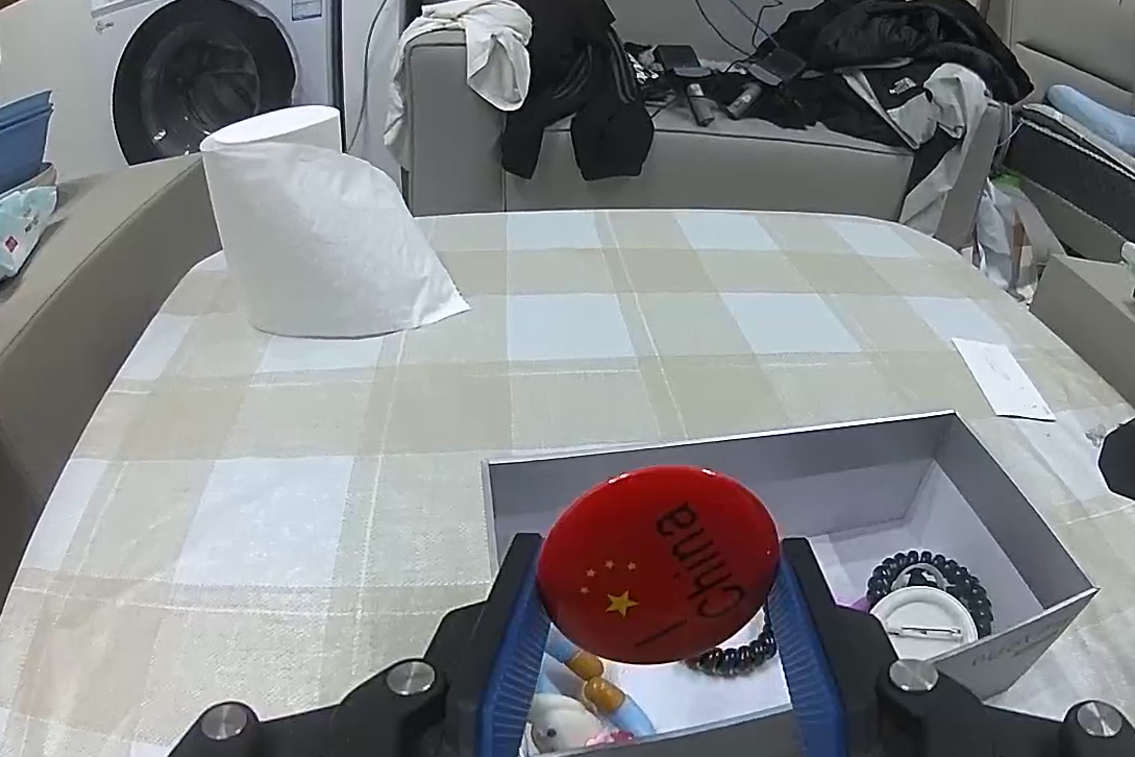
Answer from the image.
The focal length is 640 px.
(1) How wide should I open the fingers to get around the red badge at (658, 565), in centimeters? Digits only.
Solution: 4.1
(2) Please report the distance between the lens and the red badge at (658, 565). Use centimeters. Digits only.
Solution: 10.3
